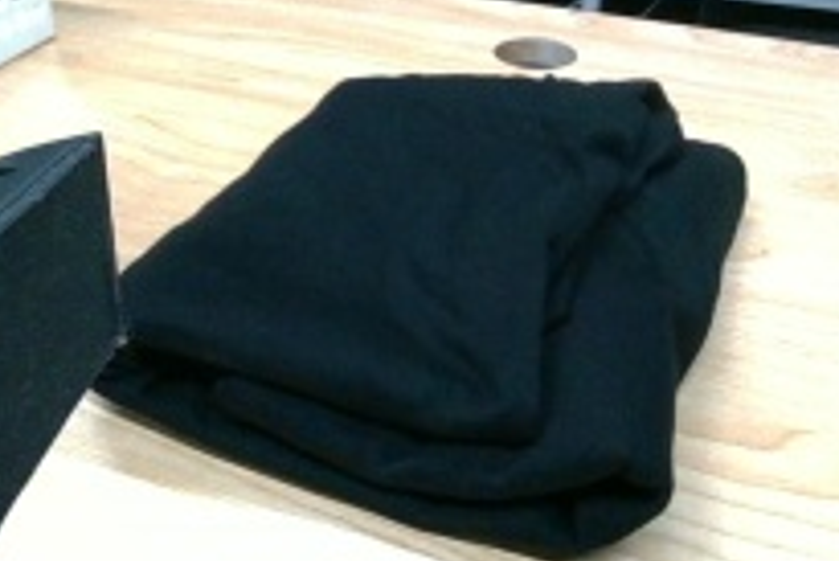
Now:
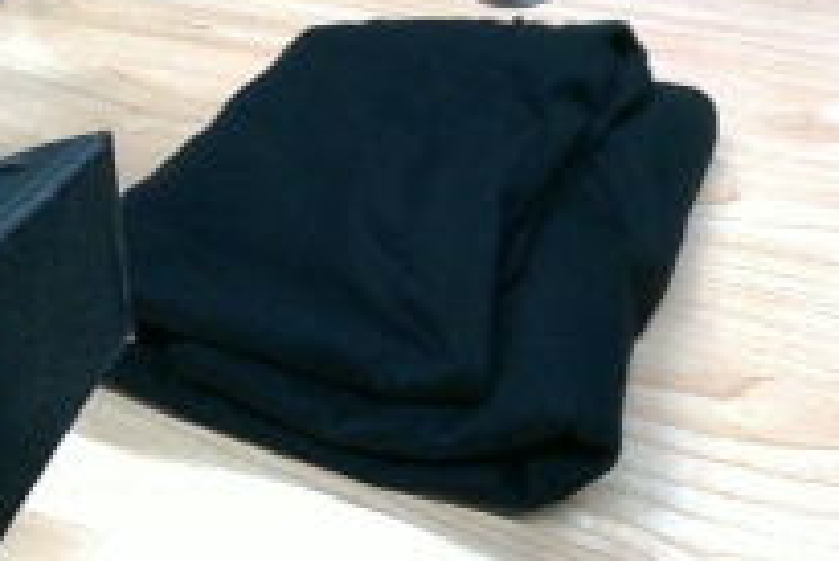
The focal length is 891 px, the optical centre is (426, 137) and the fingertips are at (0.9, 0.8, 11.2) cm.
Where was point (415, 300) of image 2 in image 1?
[460, 341]
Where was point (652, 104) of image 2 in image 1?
[683, 161]
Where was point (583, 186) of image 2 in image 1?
[619, 237]
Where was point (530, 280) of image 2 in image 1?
[573, 325]
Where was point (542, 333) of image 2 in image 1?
[590, 375]
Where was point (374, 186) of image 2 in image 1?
[414, 230]
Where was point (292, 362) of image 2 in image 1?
[337, 399]
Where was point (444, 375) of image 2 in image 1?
[492, 414]
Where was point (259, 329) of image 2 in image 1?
[307, 366]
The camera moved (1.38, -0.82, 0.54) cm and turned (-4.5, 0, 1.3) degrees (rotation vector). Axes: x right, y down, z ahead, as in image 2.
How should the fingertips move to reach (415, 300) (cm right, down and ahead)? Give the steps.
In image 1: (460, 341)
Lens distortion: small
Corrected for the turn = (460, 341) rotated by (4.5, 0, -1.3) degrees = (463, 268)
Shift in x = 463 − 415 = 48 px
Pixels from centre = 463 − 426 = 37 px
Depth = (focal length × move right − pixels from centre × move ahead) / shift = (891 × 1.38 − 37 × 0.54) / 48 = (1229.58 − 19.98) / 48 = 1209.6 / 48 = 25.2 cm
Right of the camera = (x − centre x) × depth / focal length = (415 − 426) × 25.2 / 891 = -0.3 cm
Down from the camera = (y − centre y) × depth / focal length = (300 − 137) × 25.2 / 891 = 4.6 cm
Offset = (right, down, depth) − fingertips = (-0.3, 4.6, 25.2) − (0.9, 0.8, 11.2) = (-1.2, 3.8, 14.0) cm
Would closing now pinch that exact spot? no
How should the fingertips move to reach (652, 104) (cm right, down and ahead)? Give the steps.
In image 1: (683, 161)
Lens distortion: small
Corrected for the turn = (683, 161) rotated by (4.5, 0, -1.3) degrees = (683, 85)
Shift in x = 683 − 652 = 31 px
Pixels from centre = 683 − 426 = 257 px
Depth = (focal length × move right − pixels from centre × move ahead) / shift = (891 × 1.38 − 257 × 0.54) / 31 = (1229.58 − 138.78) / 31 = 1090.8 / 31 = 35.2 cm
Right of the camera = (x − centre x) × depth / focal length = (652 − 426) × 35.2 / 891 = 8.9 cm
Down from the camera = (y − centre y) × depth / focal length = (104 − 137) × 35.2 / 891 = -1.3 cm
Offset = (right, down, depth) − fingertips = (8.9, -1.3, 35.2) − (0.9, 0.8, 11.2) = (8.0, -2.1, 24.0) cm
Would closing now pinch that exact spot? no
